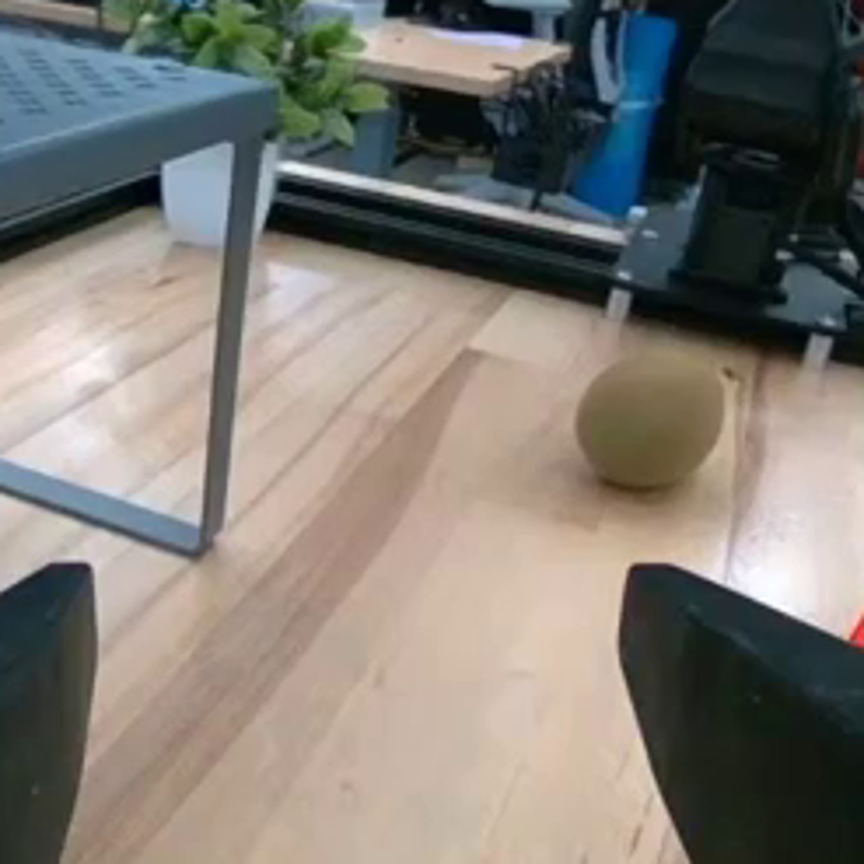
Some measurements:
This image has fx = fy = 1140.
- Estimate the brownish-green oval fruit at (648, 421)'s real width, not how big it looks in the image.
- The real width of the brownish-green oval fruit at (648, 421) is roughly 0.054 m.
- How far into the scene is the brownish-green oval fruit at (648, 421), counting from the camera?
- From where the picture was taken, the brownish-green oval fruit at (648, 421) is about 0.439 m away.
